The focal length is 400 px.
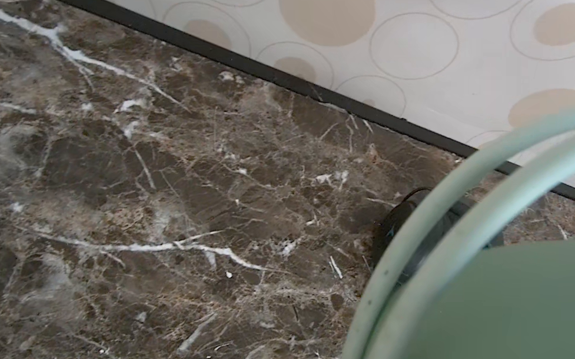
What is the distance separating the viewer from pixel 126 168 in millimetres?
418

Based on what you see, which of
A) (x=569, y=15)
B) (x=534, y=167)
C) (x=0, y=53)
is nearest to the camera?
(x=534, y=167)

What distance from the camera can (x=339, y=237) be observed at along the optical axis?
1.507ft

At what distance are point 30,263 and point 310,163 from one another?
0.279 metres

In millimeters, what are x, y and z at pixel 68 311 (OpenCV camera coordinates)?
(-183, 106, 370)

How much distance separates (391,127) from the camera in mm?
546

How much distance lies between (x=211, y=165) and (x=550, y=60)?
0.398 m

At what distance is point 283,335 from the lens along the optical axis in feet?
1.348

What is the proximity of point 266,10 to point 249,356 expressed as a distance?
343mm

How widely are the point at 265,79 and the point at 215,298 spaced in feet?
0.830

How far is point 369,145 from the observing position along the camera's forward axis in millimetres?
508

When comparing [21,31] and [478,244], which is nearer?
[478,244]

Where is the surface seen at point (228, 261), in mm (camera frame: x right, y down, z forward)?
(-57, 78, 418)

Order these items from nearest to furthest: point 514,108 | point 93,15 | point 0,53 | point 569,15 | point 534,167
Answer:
point 534,167 → point 569,15 → point 0,53 → point 93,15 → point 514,108

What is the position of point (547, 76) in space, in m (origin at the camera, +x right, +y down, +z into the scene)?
(0.318, -0.118, 0.440)

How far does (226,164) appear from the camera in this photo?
0.447 meters

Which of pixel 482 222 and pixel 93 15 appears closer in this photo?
pixel 482 222

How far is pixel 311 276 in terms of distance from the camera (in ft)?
1.431

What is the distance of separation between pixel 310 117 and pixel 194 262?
8.26 inches

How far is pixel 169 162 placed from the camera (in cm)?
43.1

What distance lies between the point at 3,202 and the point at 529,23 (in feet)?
1.717

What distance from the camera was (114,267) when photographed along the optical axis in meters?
0.389

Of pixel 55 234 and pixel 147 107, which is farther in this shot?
pixel 147 107
